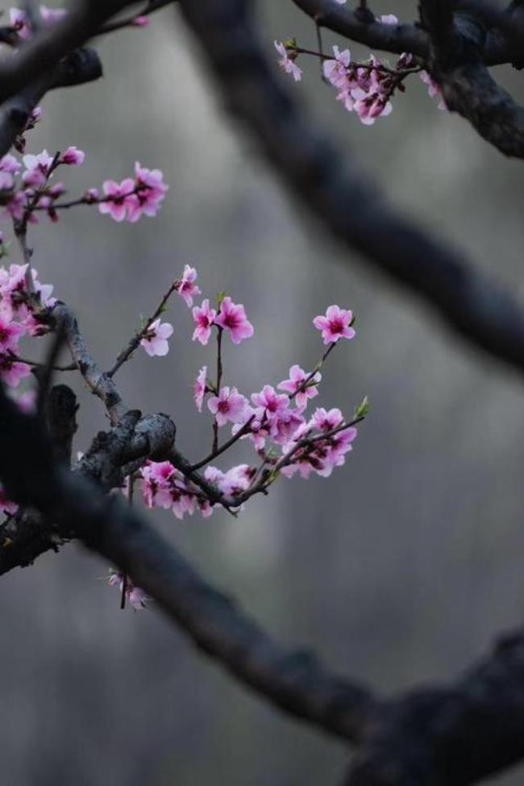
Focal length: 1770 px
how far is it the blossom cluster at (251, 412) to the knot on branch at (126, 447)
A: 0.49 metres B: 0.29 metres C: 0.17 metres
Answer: B
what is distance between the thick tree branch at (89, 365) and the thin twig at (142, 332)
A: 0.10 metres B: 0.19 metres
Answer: A
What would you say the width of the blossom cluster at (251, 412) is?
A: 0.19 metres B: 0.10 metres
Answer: A
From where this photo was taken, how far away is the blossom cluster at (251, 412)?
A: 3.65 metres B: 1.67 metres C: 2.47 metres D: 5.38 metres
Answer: B
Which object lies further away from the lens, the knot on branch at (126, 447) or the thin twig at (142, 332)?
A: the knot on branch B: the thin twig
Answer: B
